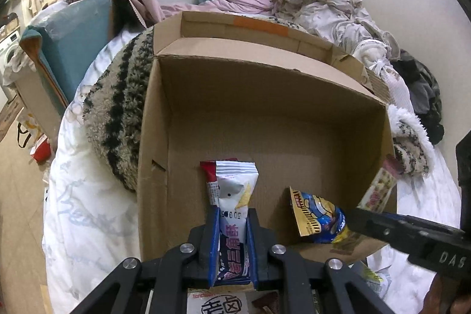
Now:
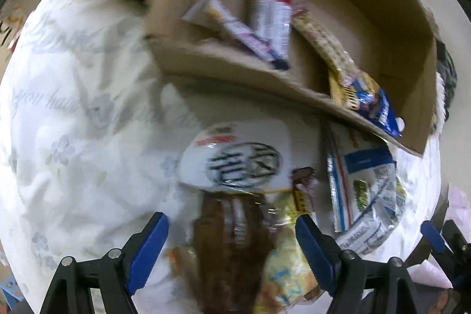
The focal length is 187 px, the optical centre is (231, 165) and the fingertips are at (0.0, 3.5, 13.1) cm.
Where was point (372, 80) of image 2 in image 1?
[328, 203]
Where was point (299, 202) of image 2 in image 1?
out of view
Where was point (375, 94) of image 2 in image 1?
[333, 213]
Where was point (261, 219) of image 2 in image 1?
out of view
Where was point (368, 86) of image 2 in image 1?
[326, 209]
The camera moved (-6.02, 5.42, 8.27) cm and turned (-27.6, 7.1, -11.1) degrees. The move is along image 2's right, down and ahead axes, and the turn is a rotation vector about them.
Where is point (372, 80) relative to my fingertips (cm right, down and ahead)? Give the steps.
Match in image 1: (328, 203)
Lens distortion: too large to triangulate
Depth: about 14.5 cm
Right of the camera: about 15.5 cm
Down from the camera: about -9.3 cm
From the fingertips = (right, down, depth) - fingertips = (15.5, -9.3, 14.5) - (0.0, 3.5, 13.1) = (15.5, -12.8, 1.4) cm
Between the fingers? no
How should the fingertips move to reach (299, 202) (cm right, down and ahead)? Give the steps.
Match in image 1: out of view, so can't triangulate
Depth: about 13.9 cm
Right of the camera: about 5.4 cm
Down from the camera: about 2.9 cm
From the fingertips = (right, down, depth) - fingertips = (5.4, 2.9, 13.9) - (0.0, 3.5, 13.1) = (5.4, -0.6, 0.8) cm
Between the fingers? no
